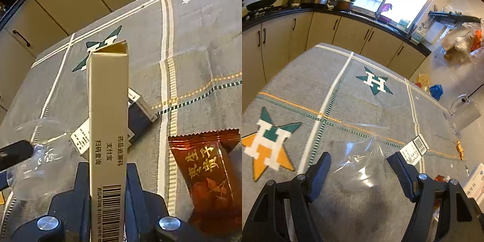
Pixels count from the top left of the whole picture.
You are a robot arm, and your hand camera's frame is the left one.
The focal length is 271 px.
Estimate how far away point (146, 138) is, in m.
0.249
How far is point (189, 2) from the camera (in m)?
0.357
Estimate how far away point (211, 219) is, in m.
0.145
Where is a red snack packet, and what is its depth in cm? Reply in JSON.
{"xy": [213, 179], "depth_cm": 14.9}
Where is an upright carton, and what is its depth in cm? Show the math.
Pixel: (108, 148)
Edges: (89, 168), (126, 168)
Size in the image = 126 - 89 = 37 px
Real size ≈ 1.2 cm
Distance from the camera = focal length · real size / size in the image = 271 · 1.2 / 37 = 8.8 cm
